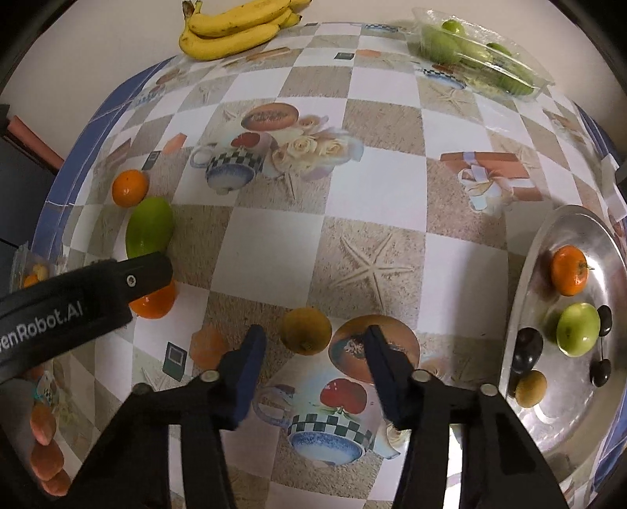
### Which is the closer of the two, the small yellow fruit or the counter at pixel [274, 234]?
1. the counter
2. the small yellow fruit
2

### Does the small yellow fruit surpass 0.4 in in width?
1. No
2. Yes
2

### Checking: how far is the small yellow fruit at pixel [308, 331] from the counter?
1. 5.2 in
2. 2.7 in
2

